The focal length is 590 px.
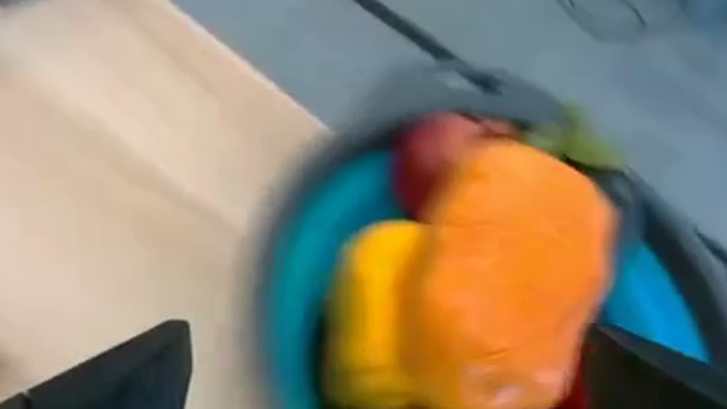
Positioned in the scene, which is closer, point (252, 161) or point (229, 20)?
point (252, 161)

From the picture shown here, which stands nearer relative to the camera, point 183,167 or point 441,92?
point 441,92

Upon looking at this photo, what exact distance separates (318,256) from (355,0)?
5.901 feet

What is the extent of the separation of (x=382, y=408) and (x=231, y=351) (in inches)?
3.64

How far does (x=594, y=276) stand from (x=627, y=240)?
6.3 centimetres

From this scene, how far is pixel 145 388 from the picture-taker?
8.3 cm

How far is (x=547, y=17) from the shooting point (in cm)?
219.0

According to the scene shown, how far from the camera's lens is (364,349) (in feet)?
0.599

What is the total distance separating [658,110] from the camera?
209.8cm

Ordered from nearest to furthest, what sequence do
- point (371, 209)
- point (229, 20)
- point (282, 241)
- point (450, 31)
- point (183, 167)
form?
point (282, 241), point (371, 209), point (183, 167), point (229, 20), point (450, 31)

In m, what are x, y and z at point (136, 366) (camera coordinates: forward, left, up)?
(0.082, 0.033, -0.023)

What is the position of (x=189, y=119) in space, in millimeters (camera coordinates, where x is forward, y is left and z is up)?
(307, 91, 44)

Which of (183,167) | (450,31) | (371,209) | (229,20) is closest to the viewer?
(371,209)

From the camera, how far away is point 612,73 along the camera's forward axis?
2133 millimetres

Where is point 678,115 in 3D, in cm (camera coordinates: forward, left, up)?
(212.3, -108.4, 30.1)

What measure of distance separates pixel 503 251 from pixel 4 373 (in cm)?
32.0

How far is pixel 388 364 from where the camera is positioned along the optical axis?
179mm

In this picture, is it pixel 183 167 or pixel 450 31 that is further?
pixel 450 31

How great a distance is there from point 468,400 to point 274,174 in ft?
0.575

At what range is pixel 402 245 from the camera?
20.1 centimetres

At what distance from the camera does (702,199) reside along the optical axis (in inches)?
75.36

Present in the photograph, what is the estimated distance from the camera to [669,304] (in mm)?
255

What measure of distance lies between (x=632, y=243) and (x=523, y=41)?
6.443 ft
